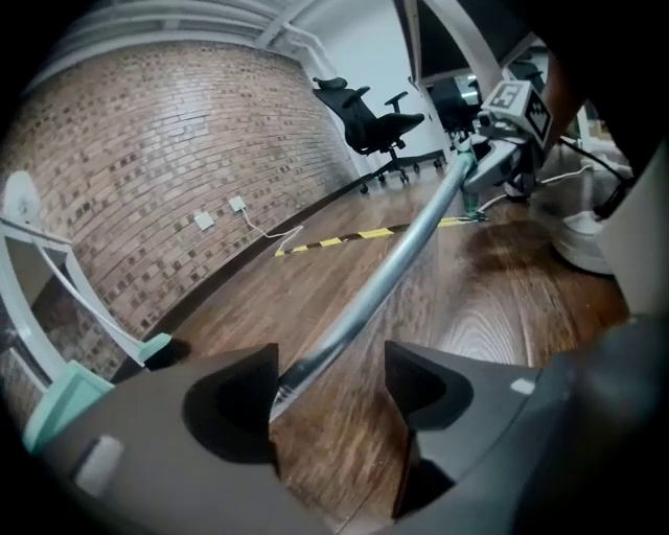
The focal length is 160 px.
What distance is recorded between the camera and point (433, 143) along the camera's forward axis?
5.001ft

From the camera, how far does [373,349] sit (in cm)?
17.5

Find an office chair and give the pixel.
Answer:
(365, 109)

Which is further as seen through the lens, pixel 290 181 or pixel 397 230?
pixel 290 181

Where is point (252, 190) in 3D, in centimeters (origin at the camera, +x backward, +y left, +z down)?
(-101.7, 61.0, -57.0)

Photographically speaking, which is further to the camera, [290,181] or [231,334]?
[290,181]

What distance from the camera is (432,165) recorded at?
1.132 m

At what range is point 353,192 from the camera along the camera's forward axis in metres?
1.577

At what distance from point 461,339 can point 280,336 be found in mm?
273

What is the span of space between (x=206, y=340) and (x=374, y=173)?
4.721 feet

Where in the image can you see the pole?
(387, 272)

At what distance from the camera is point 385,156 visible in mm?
1904

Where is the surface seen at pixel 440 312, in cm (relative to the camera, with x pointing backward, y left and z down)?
(-17.1, -13.0, 5.6)

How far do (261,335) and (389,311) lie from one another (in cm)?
25.1

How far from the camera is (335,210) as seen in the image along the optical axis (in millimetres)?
1094

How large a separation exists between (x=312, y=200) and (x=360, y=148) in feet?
2.139

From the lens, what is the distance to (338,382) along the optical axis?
158 mm

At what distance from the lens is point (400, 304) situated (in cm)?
21.2

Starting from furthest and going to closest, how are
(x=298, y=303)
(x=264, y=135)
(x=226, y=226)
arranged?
(x=264, y=135) > (x=226, y=226) > (x=298, y=303)
